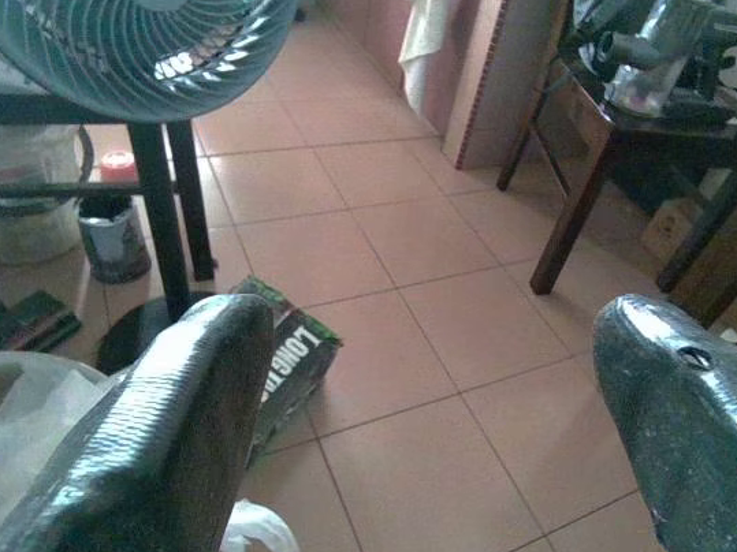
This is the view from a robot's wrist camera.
(1) depth from camera for pixel x=458, y=407
Solution: roughly 0.979m
(2) Depth-wise, which is further back, pixel x=693, y=220 or pixel x=34, y=405?
Solution: pixel x=693, y=220
(3) Which is further into the scene, pixel x=547, y=526 or pixel x=698, y=377?
Solution: pixel x=547, y=526
(4) nearer the camera? pixel x=673, y=93 or pixel x=74, y=63
Solution: pixel x=74, y=63
